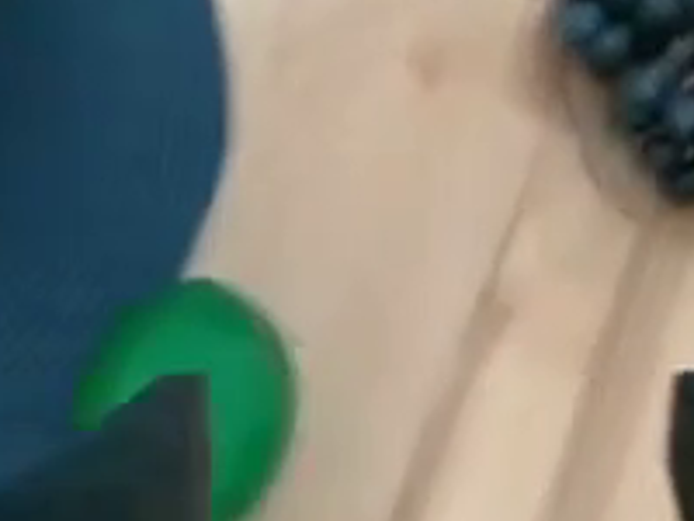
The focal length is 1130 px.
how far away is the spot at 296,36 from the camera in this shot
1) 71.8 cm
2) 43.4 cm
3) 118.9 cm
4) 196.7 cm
2
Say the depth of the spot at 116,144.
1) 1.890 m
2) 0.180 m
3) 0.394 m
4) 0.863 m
3
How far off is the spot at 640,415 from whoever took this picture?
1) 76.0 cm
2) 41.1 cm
2
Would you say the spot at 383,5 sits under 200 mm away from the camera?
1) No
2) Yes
1
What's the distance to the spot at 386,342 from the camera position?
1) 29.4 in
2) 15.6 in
2
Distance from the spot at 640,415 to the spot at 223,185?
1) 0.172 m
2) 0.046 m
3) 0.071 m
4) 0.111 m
1
